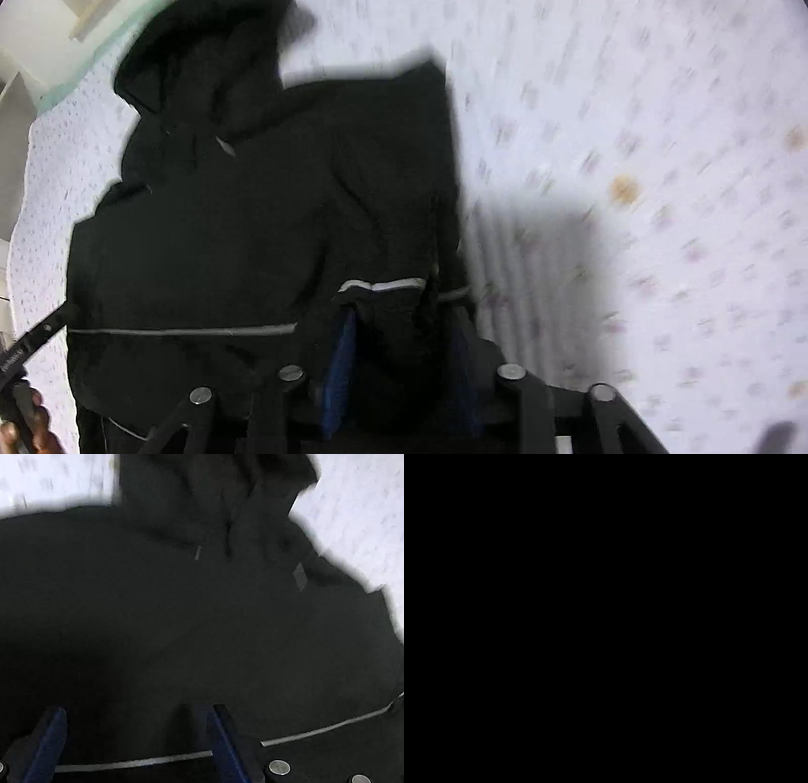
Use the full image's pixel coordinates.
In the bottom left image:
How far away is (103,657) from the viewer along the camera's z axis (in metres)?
0.163

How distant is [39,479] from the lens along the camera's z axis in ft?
0.683

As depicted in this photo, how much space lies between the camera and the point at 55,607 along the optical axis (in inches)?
6.35

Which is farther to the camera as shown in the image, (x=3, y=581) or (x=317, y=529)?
(x=317, y=529)

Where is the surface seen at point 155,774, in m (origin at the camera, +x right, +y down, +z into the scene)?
(-0.024, 0.090, 0.150)

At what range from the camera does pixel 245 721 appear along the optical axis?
0.191 metres

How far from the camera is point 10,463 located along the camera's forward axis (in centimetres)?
20.0

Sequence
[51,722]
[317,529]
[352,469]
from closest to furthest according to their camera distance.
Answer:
[51,722], [317,529], [352,469]

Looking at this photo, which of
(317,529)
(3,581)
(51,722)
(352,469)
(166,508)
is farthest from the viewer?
(352,469)

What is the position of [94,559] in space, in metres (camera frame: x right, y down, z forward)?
(-0.072, -0.041, 0.186)

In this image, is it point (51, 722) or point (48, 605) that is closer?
point (51, 722)

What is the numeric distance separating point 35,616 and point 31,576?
0.097ft

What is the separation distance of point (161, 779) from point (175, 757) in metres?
0.015

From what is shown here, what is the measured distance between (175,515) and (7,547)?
13.6 cm

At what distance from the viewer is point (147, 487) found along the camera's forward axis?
232mm

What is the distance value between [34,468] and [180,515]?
0.143 meters

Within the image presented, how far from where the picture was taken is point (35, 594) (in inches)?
6.24

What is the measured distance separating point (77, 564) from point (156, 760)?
0.134 meters

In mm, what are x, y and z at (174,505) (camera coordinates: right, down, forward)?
(-20, -96, 236)

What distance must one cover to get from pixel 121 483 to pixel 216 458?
13.2 centimetres

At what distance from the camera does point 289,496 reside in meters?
0.323

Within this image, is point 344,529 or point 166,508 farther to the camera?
point 344,529

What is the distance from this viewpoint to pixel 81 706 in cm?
14.8
